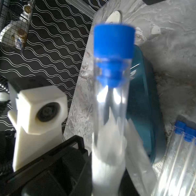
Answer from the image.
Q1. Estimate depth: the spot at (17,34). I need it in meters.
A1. That's 0.45 m.

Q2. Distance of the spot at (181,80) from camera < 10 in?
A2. yes

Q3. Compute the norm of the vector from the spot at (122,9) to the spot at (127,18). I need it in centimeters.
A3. Approximately 7 cm.

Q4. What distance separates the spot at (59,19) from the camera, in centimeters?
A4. Somewhere near 64 cm.

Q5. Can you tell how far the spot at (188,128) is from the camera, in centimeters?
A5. 16 cm, roughly.

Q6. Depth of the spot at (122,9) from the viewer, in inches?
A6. 16 in.

